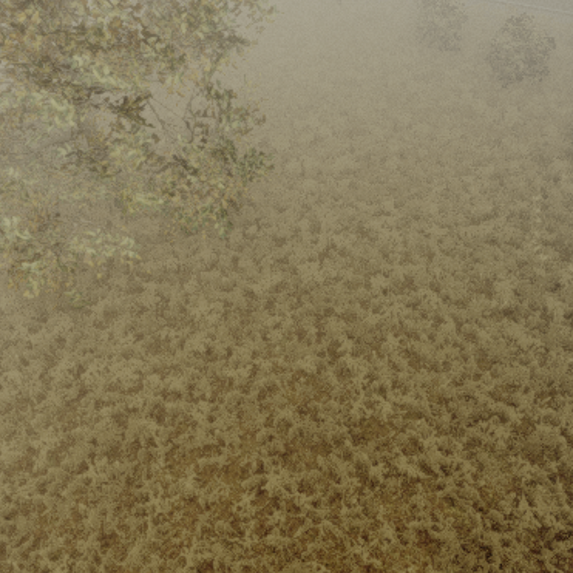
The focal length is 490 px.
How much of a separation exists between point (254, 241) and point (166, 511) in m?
6.97

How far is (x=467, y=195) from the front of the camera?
1567 centimetres

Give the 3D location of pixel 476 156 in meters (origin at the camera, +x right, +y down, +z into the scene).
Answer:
(6.73, -4.66, 17.05)

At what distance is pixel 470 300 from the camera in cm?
1348

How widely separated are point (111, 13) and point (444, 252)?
35.5 ft

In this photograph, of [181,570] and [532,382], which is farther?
[532,382]

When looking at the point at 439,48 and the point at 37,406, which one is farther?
the point at 439,48

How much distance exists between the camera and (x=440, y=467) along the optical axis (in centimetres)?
1086

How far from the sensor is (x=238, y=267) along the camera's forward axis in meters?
14.1

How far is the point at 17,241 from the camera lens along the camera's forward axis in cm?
1080

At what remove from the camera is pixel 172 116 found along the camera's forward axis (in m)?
18.2

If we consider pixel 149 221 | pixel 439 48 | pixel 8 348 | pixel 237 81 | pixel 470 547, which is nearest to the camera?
pixel 470 547

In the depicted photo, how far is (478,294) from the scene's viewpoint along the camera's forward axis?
13.5 metres

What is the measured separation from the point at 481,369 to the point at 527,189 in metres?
6.61

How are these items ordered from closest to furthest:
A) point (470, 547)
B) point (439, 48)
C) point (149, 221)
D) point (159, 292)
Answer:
point (470, 547) < point (159, 292) < point (149, 221) < point (439, 48)

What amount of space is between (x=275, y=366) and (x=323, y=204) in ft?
18.5

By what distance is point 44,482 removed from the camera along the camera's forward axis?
417 inches

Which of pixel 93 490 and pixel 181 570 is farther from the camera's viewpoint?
pixel 93 490

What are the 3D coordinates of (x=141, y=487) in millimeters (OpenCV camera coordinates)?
(-2883, 3852, 10560)

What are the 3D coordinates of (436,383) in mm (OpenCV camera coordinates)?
(3455, 2131, 11993)

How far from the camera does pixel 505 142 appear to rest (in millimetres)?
17341

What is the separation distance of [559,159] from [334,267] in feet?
30.4

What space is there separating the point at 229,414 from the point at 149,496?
2.12 meters
